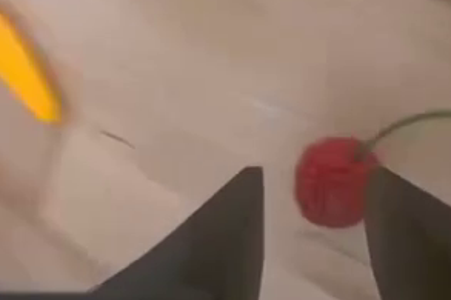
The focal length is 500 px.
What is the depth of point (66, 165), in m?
0.184
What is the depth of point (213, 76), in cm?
15.9
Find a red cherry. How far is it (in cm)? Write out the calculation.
Pixel: (336, 163)
Edge pixels: (319, 223), (346, 137)
Size in pixels = √((346 − 319)² + (223 − 137)²) = 90 px
True size ≈ 2.5 cm
Depth = focal length × true size / size in pixels = 500 × 2.5 / 90 = 13.9 cm
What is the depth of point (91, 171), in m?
0.180
